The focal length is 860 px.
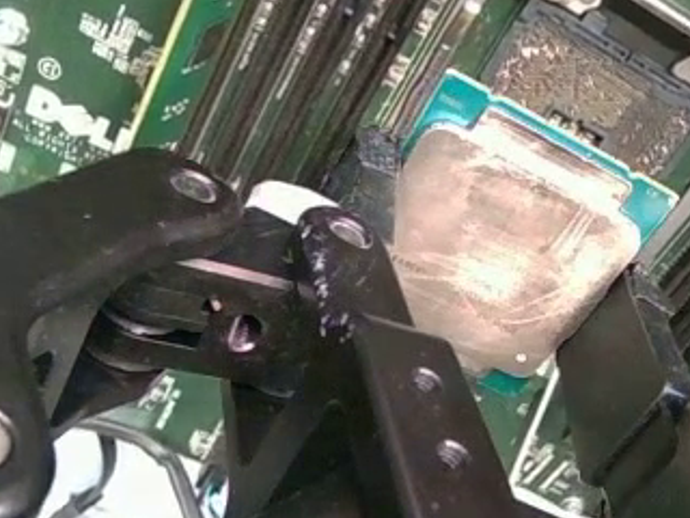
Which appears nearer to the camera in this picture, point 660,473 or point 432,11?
point 660,473

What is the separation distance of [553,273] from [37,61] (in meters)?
0.129

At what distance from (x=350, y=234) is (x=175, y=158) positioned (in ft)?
0.078

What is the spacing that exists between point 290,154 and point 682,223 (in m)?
0.097

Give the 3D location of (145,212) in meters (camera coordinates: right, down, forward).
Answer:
(-0.022, -0.005, 0.097)

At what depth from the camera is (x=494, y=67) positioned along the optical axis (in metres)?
0.187

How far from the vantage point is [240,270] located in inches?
4.31

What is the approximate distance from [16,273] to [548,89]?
13.7cm

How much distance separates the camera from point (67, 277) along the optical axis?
0.274 ft

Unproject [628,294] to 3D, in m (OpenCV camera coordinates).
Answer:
(0.048, 0.006, 0.139)

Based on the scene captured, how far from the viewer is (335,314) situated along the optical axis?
96 mm

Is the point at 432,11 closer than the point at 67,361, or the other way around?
the point at 67,361

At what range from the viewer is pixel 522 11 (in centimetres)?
17.8

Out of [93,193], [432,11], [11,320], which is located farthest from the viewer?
[432,11]

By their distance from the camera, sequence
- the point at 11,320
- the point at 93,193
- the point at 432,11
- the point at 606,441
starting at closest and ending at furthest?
the point at 11,320, the point at 93,193, the point at 606,441, the point at 432,11

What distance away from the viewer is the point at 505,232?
140 millimetres

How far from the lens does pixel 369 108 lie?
19.8 centimetres

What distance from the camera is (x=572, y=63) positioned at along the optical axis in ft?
0.606

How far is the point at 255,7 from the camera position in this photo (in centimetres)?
18.7

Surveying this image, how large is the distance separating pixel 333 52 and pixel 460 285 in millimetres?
71

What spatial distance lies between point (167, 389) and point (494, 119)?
0.155m

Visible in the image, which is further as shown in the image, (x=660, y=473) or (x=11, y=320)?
(x=660, y=473)

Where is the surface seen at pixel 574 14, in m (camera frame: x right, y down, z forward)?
(0.049, -0.052, 0.180)
